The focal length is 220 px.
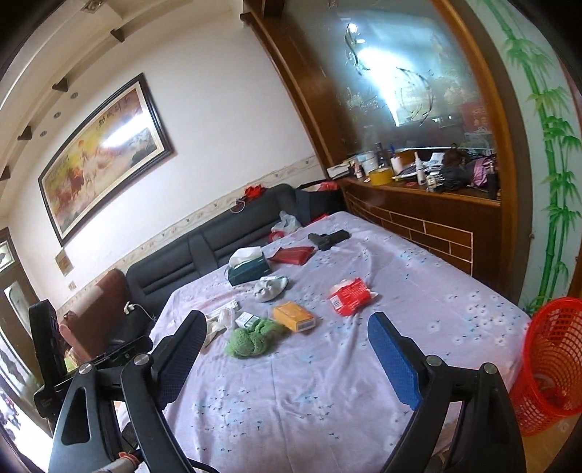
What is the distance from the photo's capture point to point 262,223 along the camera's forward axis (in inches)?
68.56

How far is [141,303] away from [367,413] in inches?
83.46

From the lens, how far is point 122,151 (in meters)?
1.543

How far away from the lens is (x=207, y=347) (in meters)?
0.513

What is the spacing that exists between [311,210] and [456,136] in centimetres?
109.2

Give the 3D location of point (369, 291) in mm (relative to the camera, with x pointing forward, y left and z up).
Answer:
(441, -172, -82)

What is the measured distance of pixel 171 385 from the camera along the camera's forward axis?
0.235ft

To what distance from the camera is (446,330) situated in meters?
0.281

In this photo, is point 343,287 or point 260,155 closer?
point 343,287

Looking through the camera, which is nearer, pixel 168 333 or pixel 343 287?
pixel 343 287

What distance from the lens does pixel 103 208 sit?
1.679 metres

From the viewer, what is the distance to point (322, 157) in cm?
158.8

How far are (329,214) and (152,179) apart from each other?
1592 millimetres

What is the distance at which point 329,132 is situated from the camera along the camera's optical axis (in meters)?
1.329

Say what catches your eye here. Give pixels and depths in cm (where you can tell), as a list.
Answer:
- green rag (251, 338): 41.0 cm
- red mesh basket (553, 364)

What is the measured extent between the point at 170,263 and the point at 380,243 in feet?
5.629

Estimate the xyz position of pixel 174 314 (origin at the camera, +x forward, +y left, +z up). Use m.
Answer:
(0.760, 0.434, -0.239)

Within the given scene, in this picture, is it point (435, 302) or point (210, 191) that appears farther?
point (210, 191)
